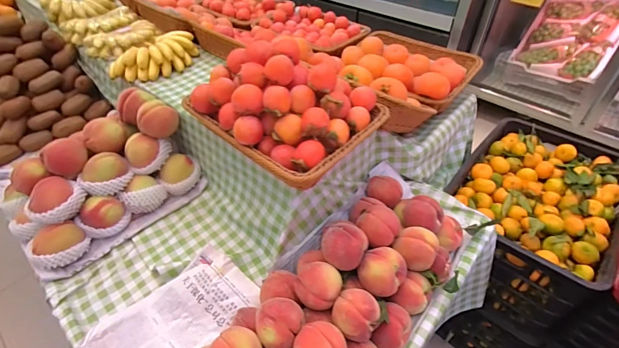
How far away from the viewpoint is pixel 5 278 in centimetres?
95.1

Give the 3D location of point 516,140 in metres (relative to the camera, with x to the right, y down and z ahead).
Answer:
(0.553, -0.091, 0.881)

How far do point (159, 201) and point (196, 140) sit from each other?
0.479ft

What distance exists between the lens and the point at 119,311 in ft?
1.781

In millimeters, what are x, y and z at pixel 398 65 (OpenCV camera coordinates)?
(207, -252, 767)

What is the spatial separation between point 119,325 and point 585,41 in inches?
73.17

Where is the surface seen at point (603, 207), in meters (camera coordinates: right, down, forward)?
(0.627, 0.071, 0.703)

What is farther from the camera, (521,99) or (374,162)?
(521,99)

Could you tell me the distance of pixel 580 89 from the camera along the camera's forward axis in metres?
1.356

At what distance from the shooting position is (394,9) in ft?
4.883

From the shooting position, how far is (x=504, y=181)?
31.91 inches

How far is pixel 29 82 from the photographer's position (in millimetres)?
745

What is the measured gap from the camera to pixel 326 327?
43.2 centimetres

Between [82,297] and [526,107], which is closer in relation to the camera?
[82,297]

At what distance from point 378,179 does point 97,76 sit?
2.408 feet

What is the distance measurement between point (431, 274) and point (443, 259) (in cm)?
4.9

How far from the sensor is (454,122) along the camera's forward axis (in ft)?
2.493

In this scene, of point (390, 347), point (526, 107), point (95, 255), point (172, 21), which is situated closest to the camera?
point (390, 347)

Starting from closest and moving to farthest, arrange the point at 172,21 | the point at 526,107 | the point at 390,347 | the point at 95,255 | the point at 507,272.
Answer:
the point at 390,347
the point at 95,255
the point at 507,272
the point at 172,21
the point at 526,107

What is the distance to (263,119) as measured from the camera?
1.690ft

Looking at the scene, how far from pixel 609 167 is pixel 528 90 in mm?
854

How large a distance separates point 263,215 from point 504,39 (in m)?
1.729

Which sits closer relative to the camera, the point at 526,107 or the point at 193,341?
the point at 193,341
